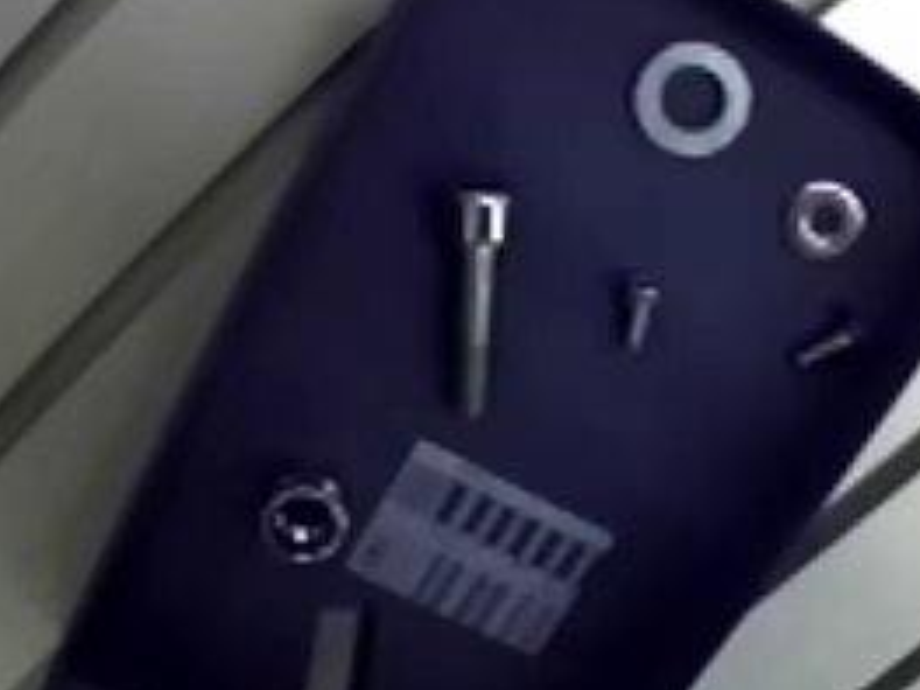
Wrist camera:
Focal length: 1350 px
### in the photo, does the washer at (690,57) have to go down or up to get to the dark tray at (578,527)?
down

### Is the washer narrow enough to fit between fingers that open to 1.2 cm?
no

